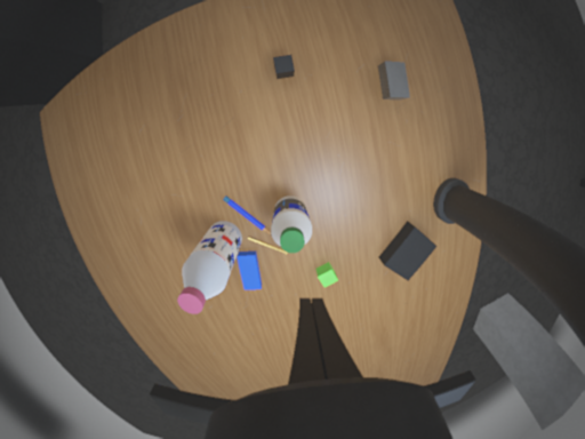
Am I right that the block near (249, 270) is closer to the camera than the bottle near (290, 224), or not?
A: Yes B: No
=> B
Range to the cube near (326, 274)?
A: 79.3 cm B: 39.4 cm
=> B
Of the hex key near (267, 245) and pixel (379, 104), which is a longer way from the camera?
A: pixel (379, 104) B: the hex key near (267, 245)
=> B
